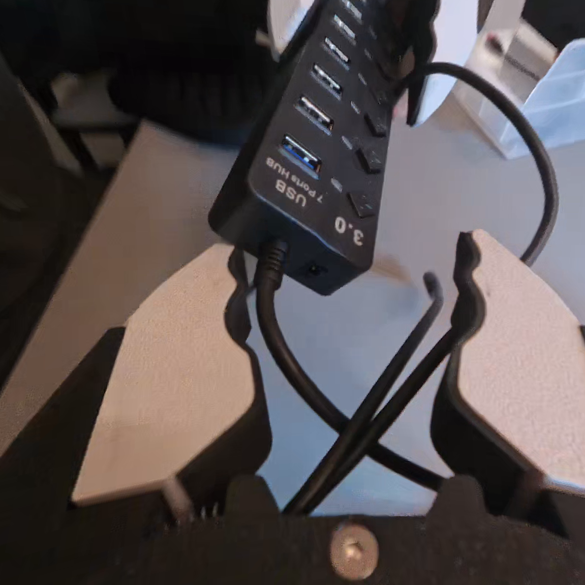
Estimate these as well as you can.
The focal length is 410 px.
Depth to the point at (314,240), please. Roughly 11.4 centimetres.
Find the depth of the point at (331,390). Roughly 22.9 centimetres.
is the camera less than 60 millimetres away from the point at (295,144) No.
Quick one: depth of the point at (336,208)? Roughly 12.1 centimetres.
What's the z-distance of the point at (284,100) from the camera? Roughly 12.3 centimetres.
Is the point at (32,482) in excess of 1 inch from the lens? Yes.
